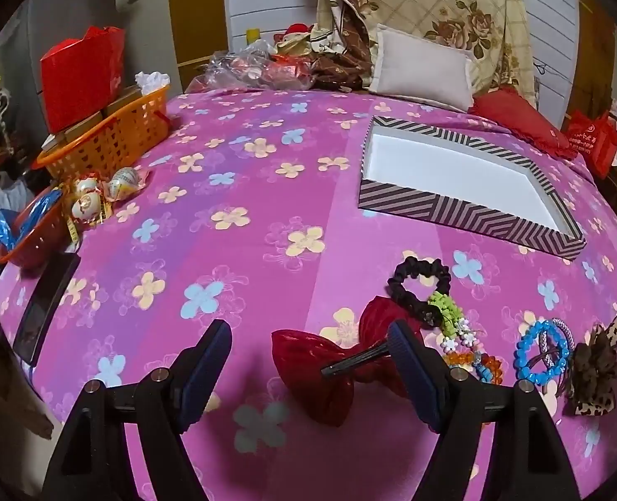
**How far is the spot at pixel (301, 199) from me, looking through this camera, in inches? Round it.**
Somewhere near 11 in.

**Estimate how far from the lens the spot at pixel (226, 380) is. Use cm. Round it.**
Estimated at 15 cm.

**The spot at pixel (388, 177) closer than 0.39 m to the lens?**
Yep.

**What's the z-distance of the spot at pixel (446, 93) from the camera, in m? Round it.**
About 0.69 m.

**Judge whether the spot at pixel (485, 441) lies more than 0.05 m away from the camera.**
Yep.

